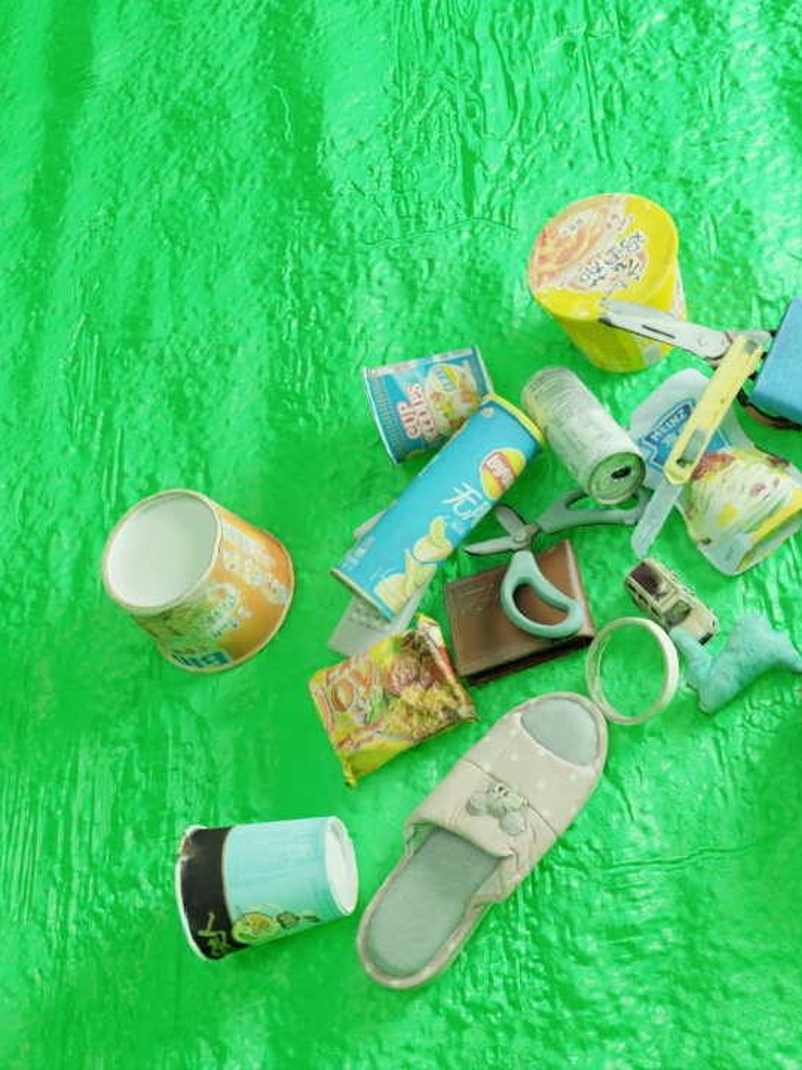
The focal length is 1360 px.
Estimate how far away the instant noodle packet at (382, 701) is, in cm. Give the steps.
Opposite edges: (324, 729), (451, 661)
Actual size across the view ≈ 12.2 cm
Size in pixels = sqrt((451 - 324)^2 + (729 - 661)^2) = 144 px
Depth = focal length * actual size / size in pixels = 1360 * 12.2 / 144 = 115.2 cm
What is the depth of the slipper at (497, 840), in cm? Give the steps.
Opposite edges: (593, 700), (364, 968)
Actual size across the view ≈ 27.9 cm
Size in pixels = sqrt((593 - 364)^2 + (968 - 700)^2) = 353 px
Depth = focal length * actual size / size in pixels = 1360 * 27.9 / 353 = 107.5 cm
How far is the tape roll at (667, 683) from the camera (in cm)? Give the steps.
Opposite edges: (632, 616), (632, 725)
Actual size across the view ≈ 8.8 cm
Size in pixels = 725 - 616 = 109 px
Depth = focal length * actual size / size in pixels = 1360 * 8.8 / 109 = 109.8 cm
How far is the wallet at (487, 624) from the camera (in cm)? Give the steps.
Opposite edges: (449, 637), (585, 591)
Actual size across the view ≈ 12.3 cm
Size in pixels = sqrt((585 - 449)^2 + (637 - 591)^2) = 144 px
Depth = focal length * actual size / size in pixels = 1360 * 12.3 / 144 = 116.2 cm
